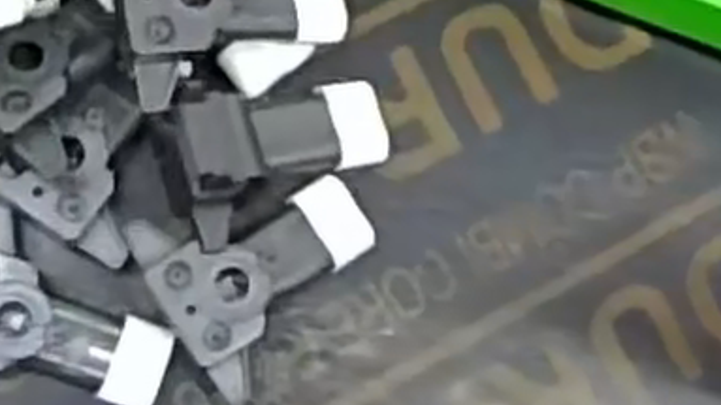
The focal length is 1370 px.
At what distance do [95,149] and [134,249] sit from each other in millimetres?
31

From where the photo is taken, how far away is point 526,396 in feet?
1.372

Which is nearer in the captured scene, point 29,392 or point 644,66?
point 29,392

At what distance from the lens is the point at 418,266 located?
419 mm

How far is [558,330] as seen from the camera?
424 mm

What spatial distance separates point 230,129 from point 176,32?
1.43 inches

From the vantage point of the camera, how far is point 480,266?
42.1cm

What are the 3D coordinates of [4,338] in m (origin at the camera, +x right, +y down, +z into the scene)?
(-0.098, 0.037, 0.372)

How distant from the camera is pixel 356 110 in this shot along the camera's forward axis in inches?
15.99

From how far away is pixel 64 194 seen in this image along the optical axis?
37.9 cm

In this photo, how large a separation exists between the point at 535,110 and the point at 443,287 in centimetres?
6.2

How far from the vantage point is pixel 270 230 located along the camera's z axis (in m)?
0.403

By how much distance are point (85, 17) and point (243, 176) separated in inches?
2.42

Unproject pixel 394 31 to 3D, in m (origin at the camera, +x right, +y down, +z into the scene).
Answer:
(0.010, -0.052, 0.425)

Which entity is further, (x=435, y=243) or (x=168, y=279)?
(x=435, y=243)

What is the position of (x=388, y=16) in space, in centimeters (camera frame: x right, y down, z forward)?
(0.8, -5.7, 42.5)

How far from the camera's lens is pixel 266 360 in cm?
40.5

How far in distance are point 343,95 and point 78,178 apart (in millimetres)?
82

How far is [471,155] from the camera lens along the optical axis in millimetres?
425

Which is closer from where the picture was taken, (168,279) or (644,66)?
(168,279)
